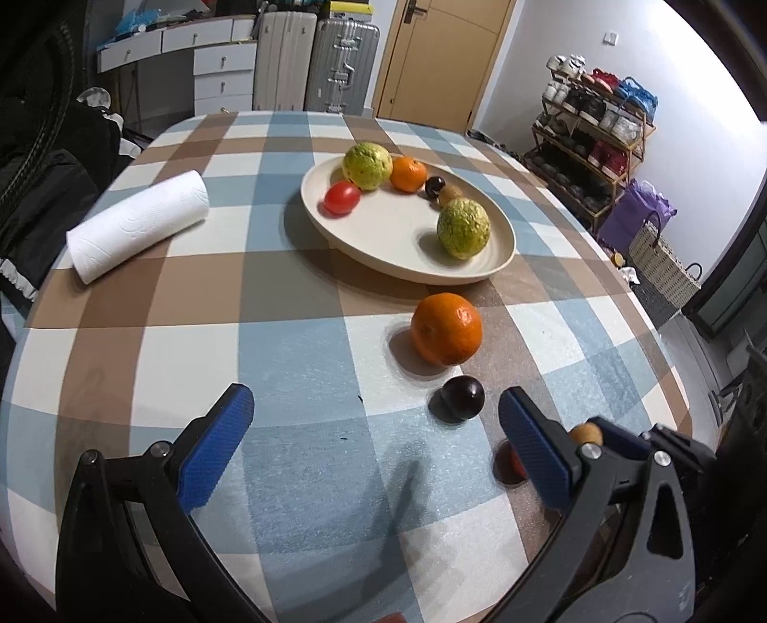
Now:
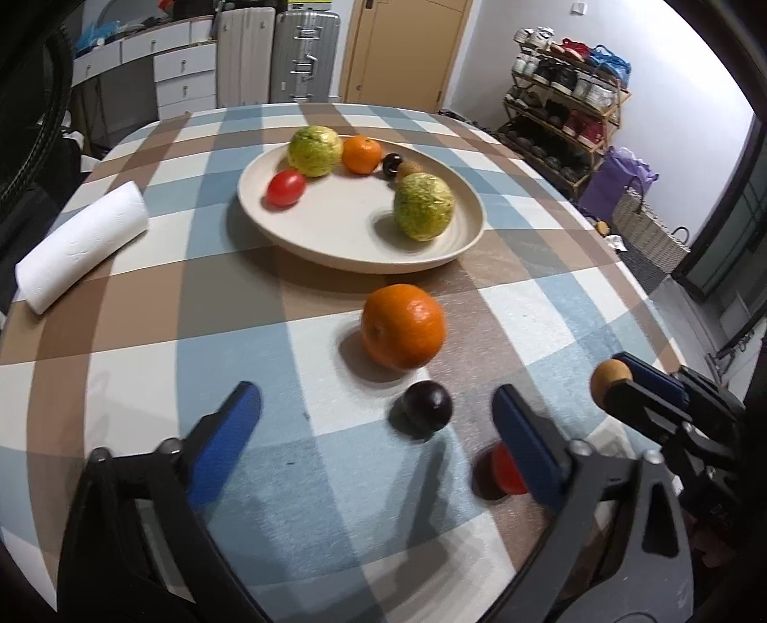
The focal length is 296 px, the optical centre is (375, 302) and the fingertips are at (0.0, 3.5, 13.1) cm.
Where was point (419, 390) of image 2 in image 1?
[458, 382]
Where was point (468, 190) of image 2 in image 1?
[501, 216]
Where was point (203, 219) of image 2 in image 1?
[261, 216]
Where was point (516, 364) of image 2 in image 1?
[533, 373]
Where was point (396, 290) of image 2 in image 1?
[445, 297]
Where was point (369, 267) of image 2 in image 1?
[416, 276]
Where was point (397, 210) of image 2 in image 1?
[441, 229]
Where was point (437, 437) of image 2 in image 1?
[468, 426]
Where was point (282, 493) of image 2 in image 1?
[334, 465]
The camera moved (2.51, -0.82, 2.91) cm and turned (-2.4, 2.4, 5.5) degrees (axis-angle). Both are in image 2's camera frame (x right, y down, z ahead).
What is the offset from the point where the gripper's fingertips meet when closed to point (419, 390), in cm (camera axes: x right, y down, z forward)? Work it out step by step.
Match in image 1: (458, 382)
Lens distortion: too large to triangulate
Depth ≈ 14.5 cm
Right of the camera ≈ 2.2 cm
Down from the camera ≈ 4.5 cm
From the fingertips = (right, down, depth) − fingertips = (2.2, 4.5, 14.5) − (0.0, 3.5, 13.1) = (2.2, 1.0, 1.4) cm
Between the fingers? maybe
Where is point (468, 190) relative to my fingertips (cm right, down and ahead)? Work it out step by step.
Match in image 1: (501, 216)
Lens distortion: too large to triangulate
Depth ≈ 27.8 cm
Right of the camera ≈ 9.5 cm
Down from the camera ≈ -11.5 cm
From the fingertips = (right, down, depth) − fingertips = (9.5, -11.5, 27.8) − (0.0, 3.5, 13.1) = (9.5, -15.0, 14.7) cm
Between the fingers? no
